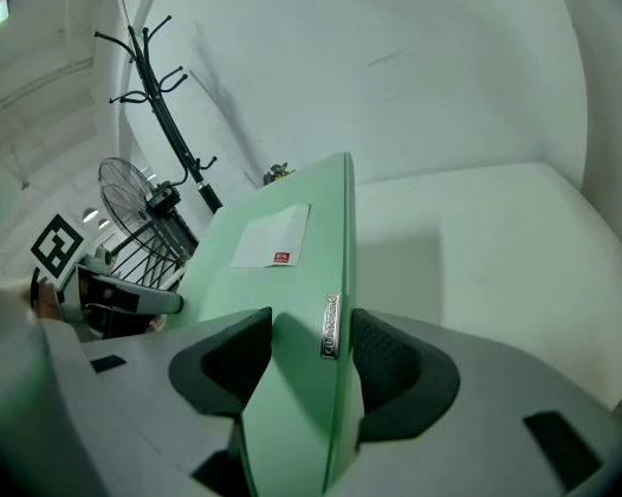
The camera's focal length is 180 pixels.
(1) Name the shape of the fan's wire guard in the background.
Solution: Round
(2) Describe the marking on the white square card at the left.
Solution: A black-and-white blocky marker pattern
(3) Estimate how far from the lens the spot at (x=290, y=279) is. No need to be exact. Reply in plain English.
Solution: Maybe 12 cm.
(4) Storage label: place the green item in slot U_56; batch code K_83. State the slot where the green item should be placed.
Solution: The green item should be placed in slot U_56.
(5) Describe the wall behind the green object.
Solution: The wall is plain and white.
